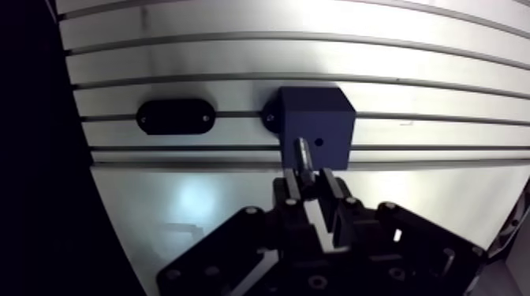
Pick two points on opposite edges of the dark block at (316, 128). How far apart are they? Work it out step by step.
Actual size ~ 7.6 cm
Edge pixels: (281, 128), (352, 128)
Size in the image = 352 - 281 = 71 px
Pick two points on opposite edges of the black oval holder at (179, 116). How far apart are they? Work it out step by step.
Actual size ~ 4.3 cm
Edge pixels: (175, 99), (175, 134)
Size in the image = 134 - 99 = 35 px
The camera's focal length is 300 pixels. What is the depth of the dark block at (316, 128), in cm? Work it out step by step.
Distance = focal length * actual size / size in the image = 300 * 7.6 / 71 = 32.1 cm
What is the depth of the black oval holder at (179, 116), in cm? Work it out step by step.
Distance = focal length * actual size / size in the image = 300 * 4.3 / 35 = 36.9 cm
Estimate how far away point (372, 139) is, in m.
0.39
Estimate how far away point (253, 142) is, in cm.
39.9
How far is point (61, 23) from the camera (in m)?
0.31
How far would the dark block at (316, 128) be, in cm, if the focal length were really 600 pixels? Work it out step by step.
Distance = focal length * actual size / size in the image = 600 * 7.6 / 71 = 64.2 cm
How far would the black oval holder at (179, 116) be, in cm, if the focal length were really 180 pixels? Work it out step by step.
Distance = focal length * actual size / size in the image = 180 * 4.3 / 35 = 22.1 cm
